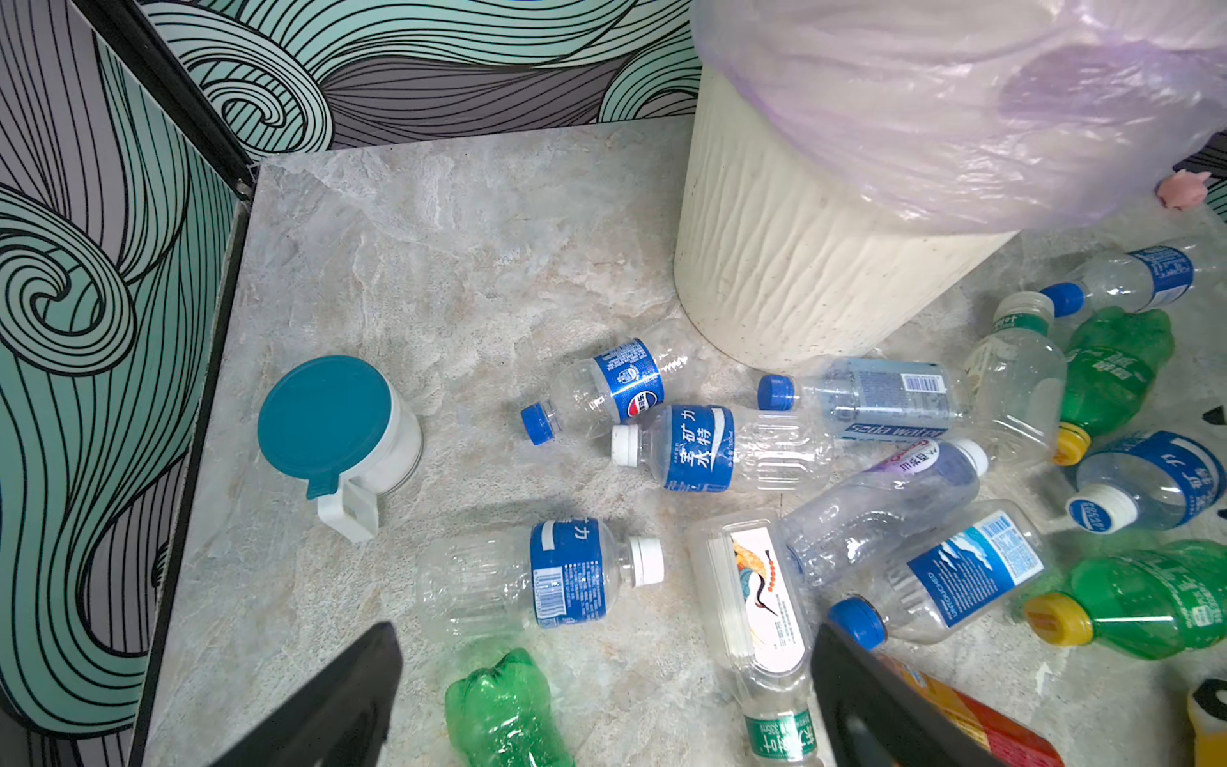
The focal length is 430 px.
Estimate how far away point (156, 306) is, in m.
0.399
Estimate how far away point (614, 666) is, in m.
0.309
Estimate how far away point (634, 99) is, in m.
0.561
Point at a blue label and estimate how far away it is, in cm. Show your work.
Pixel: (564, 544)
Endpoints: (531, 576), (602, 569)
Span in the image = √((602 − 531)² + (576 − 569)²) = 71 px
Real span ≈ 4.5 cm
Depth = focal length × real span ÷ span in the image = 430 × 4.5 ÷ 71 = 27.3 cm
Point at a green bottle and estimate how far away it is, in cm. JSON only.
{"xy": [1114, 349], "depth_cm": 36.8}
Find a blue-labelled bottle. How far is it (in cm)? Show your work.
Pixel: (602, 390)
Endpoints: (525, 427), (698, 348)
Span in the image = √((698 − 525)² + (427 − 348)²) = 190 px
Real span ≈ 15.2 cm
Depth = focal length × real span ÷ span in the image = 430 × 15.2 ÷ 190 = 34.4 cm
